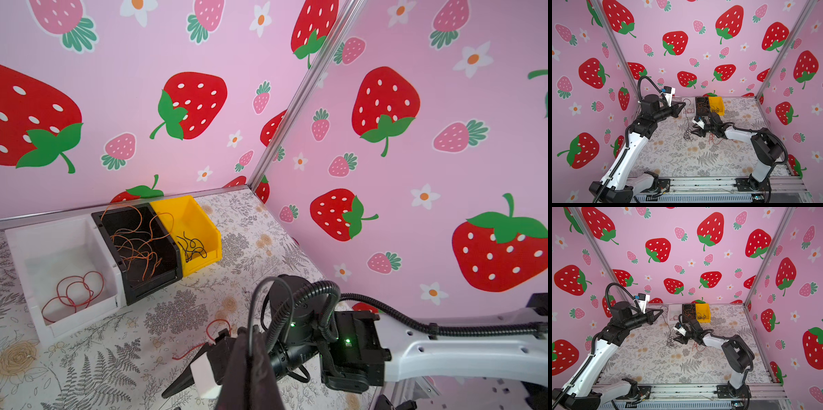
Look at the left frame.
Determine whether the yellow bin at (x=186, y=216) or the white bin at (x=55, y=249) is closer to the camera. The white bin.
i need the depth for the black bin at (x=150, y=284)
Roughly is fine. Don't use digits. Forty-three centimetres.
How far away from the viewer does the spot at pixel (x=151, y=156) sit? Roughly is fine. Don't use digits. Fifty-seven centimetres.
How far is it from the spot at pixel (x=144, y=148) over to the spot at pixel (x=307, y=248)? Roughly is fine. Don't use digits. Sixty-five centimetres.
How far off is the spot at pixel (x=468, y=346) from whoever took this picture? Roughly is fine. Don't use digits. Twenty-eight centimetres.
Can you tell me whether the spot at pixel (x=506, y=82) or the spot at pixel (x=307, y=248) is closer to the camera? The spot at pixel (x=506, y=82).
